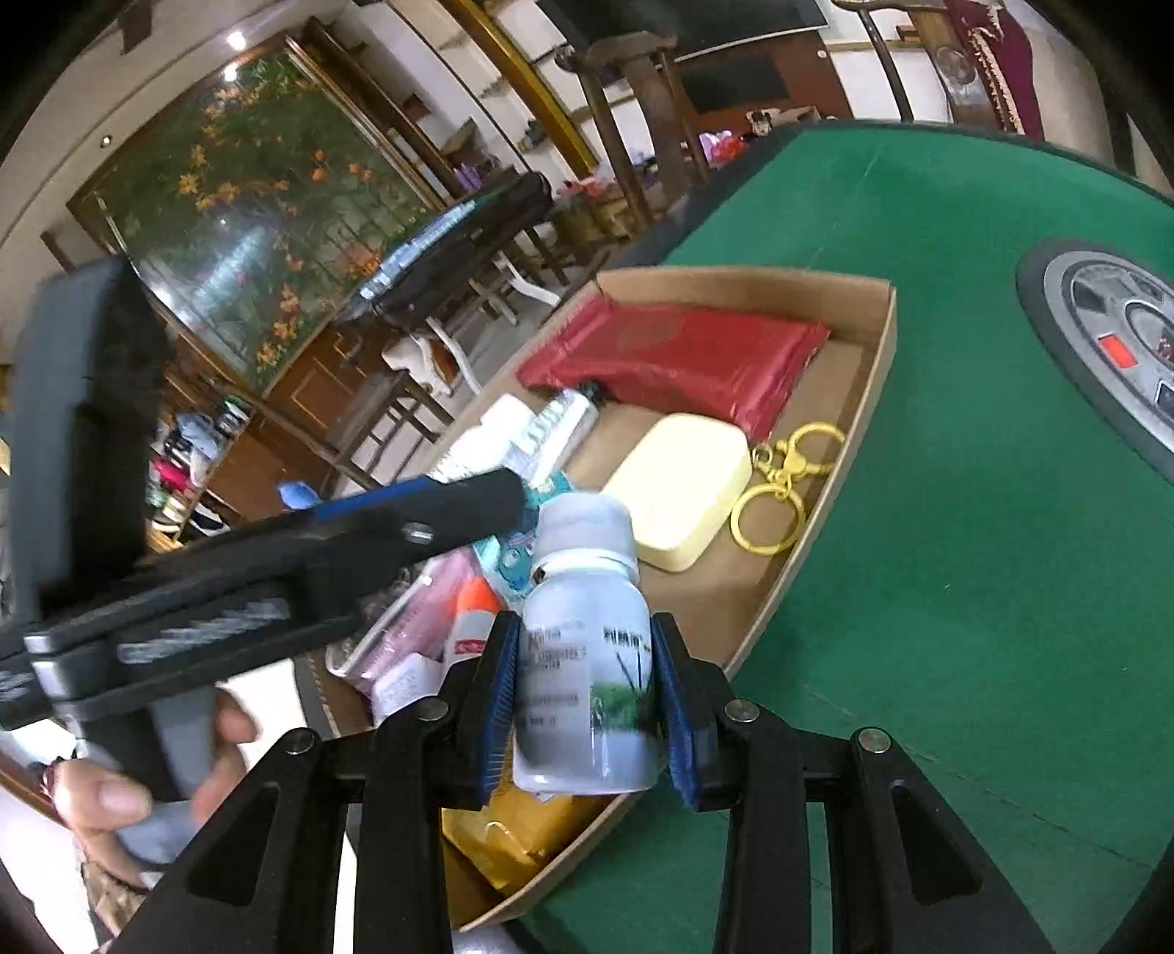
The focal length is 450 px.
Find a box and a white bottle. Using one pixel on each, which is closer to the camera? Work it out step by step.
Box: at (723, 601), depth ≈ 15.4 cm
White bottle: at (585, 737), depth ≈ 8.4 cm
Compare the depths: 8.4 < 15.4
Closer: white bottle
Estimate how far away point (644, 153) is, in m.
2.010
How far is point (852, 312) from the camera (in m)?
0.170
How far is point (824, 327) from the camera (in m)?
0.180
